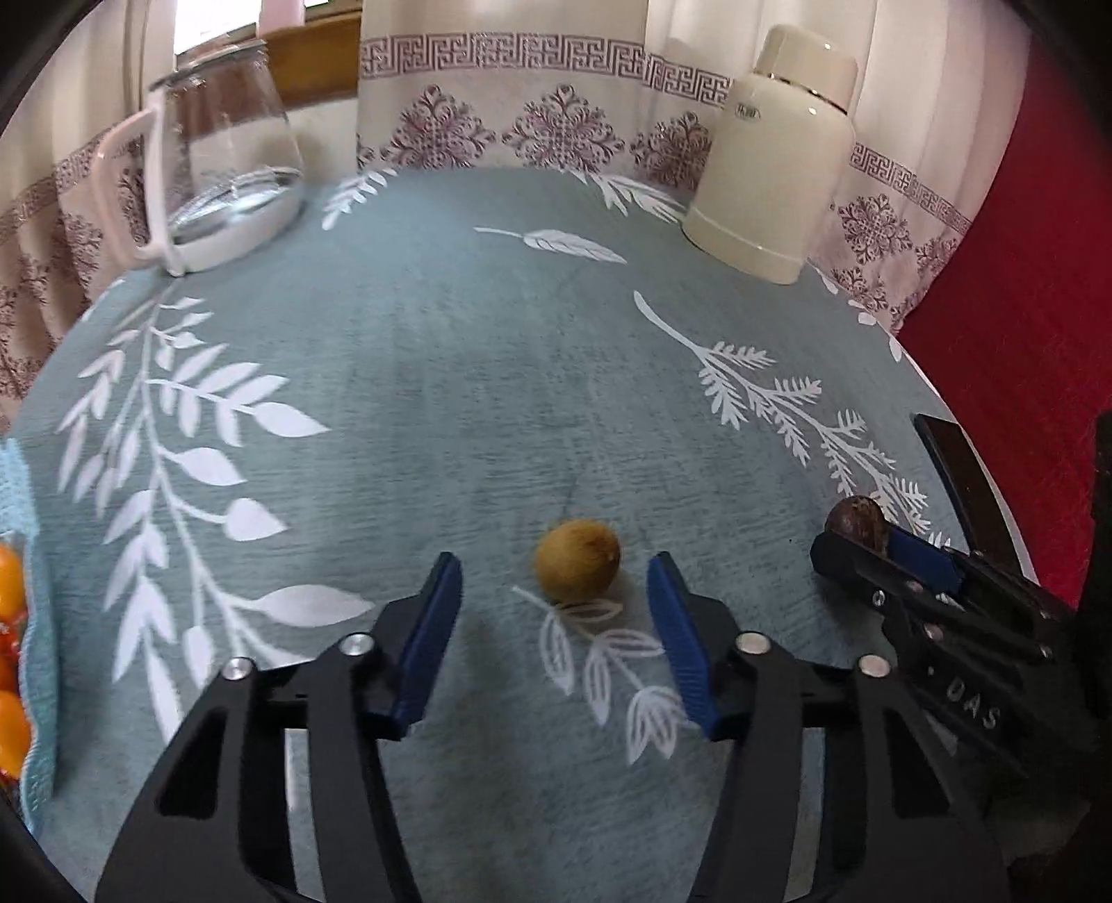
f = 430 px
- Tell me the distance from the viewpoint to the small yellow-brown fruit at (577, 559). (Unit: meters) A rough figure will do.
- 0.12m.
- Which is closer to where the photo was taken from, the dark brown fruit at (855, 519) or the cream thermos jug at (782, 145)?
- The dark brown fruit.
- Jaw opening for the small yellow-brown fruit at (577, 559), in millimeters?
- 26mm.
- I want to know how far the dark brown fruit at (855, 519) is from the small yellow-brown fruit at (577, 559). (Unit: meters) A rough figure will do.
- 0.11m.
